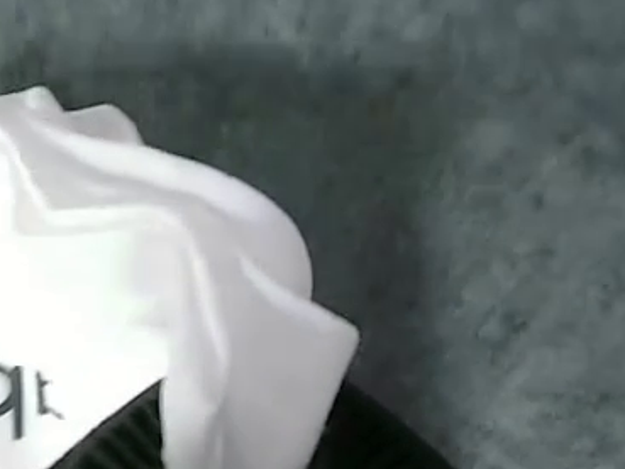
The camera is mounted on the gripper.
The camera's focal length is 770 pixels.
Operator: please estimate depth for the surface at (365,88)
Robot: About 6.5 inches.
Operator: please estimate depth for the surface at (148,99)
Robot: About 7.1 inches.
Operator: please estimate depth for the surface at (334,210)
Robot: About 6.9 inches.
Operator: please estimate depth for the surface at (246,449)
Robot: About 4.5 inches.
